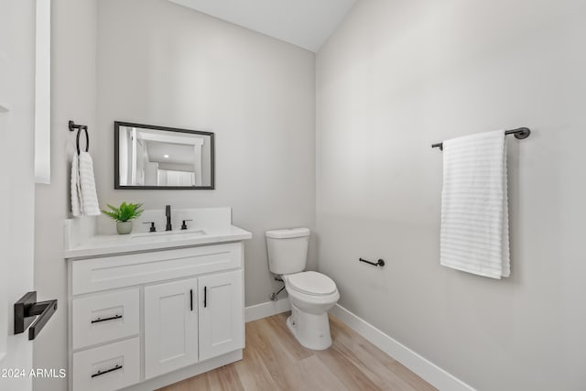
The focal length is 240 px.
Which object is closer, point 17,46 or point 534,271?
point 17,46

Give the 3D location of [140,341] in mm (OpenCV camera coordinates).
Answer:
(-866, 827, 1341)

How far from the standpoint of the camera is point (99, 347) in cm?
125

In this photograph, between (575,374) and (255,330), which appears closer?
(575,374)

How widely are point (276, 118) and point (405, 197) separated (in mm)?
1406

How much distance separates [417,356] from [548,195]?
3.85 ft

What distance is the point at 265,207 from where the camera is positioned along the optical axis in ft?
7.45

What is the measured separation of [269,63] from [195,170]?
4.17 ft

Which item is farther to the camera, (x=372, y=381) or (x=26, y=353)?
(x=372, y=381)

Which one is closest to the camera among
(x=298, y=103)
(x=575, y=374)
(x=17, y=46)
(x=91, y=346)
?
(x=17, y=46)

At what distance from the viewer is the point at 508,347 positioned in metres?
1.12

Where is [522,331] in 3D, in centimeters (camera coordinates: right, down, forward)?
(105, 62, 108)

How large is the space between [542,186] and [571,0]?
0.74 m

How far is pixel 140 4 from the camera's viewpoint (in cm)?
180

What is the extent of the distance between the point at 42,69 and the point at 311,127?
1.99 metres

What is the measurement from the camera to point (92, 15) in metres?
1.58

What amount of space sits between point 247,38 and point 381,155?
1.64 metres

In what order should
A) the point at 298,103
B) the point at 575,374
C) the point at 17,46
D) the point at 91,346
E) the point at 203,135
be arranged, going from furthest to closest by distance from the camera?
the point at 298,103 > the point at 203,135 > the point at 91,346 > the point at 575,374 > the point at 17,46

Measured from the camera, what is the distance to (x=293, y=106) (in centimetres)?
242

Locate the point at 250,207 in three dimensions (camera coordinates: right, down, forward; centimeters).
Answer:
(-40, 11, 220)

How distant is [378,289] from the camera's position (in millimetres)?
1794

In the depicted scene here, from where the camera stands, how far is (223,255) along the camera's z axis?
1.60 metres

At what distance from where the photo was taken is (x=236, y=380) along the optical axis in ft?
4.89
